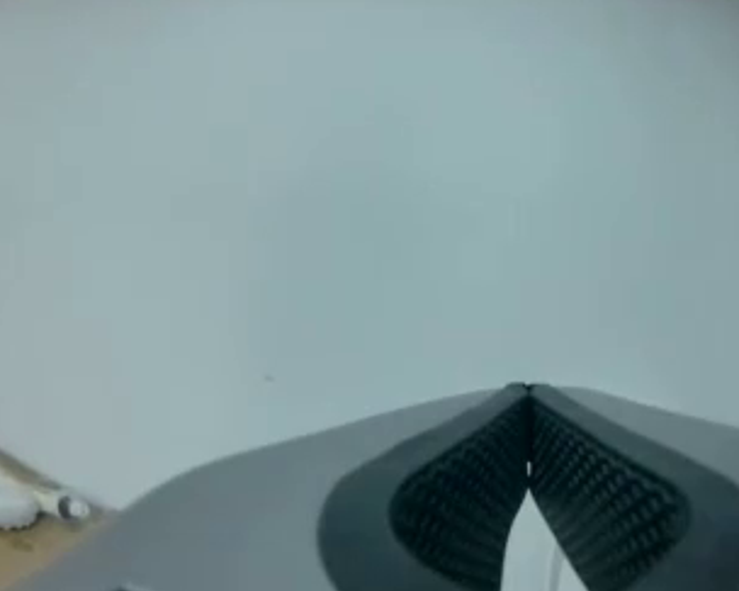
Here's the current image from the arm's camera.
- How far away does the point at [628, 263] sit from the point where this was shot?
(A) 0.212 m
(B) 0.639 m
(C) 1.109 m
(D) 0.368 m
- B
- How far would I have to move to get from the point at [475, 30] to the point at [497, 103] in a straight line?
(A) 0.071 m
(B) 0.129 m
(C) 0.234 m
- C
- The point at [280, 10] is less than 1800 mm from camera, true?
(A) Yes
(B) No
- A
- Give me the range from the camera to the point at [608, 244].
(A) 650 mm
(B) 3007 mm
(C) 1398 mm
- A
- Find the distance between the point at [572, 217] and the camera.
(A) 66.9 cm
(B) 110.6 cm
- A
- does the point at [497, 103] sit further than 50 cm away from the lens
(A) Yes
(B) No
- A
